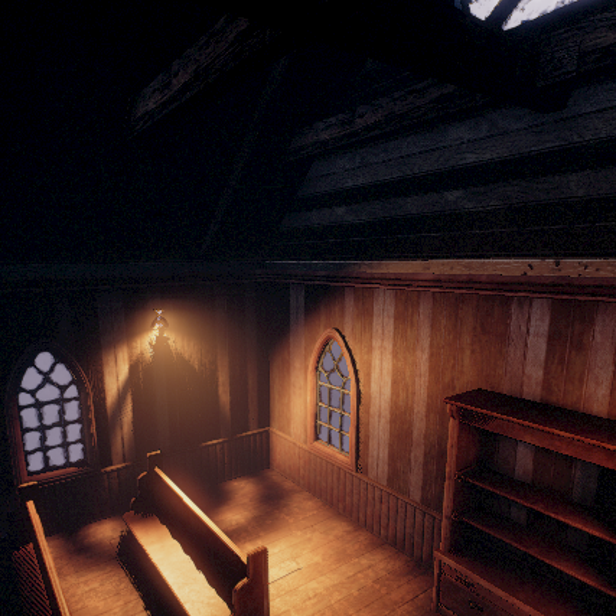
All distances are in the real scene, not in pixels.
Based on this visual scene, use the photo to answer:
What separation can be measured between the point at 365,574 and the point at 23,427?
927 cm

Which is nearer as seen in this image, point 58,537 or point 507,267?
point 507,267

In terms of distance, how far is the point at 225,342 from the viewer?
830cm

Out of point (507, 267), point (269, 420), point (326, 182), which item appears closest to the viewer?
point (507, 267)

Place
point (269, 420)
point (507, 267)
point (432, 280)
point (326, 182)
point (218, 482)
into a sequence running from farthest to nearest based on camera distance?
point (269, 420) > point (218, 482) > point (326, 182) > point (432, 280) > point (507, 267)

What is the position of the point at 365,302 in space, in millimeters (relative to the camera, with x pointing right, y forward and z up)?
(818, 6793, 54)

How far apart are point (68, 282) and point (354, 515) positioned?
5.66 meters

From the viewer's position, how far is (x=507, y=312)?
203 inches

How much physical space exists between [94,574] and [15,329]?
3555 millimetres

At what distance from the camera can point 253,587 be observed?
4.33 meters

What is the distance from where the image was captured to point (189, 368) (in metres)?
7.88

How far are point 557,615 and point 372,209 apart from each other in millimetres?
5114

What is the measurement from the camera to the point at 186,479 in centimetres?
794

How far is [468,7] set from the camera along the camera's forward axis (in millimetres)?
5529

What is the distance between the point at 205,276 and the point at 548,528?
5.99 metres

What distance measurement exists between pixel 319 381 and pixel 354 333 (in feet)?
4.10

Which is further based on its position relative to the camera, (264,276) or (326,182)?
(264,276)

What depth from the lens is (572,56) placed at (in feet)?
13.5

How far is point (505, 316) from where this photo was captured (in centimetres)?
516

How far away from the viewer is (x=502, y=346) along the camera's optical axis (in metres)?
5.19

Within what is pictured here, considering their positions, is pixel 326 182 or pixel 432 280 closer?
pixel 432 280

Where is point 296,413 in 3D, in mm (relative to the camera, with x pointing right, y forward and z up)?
(-221, 8310, -1952)

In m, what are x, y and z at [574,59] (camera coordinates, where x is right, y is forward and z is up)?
(2.10, 4.08, 1.94)
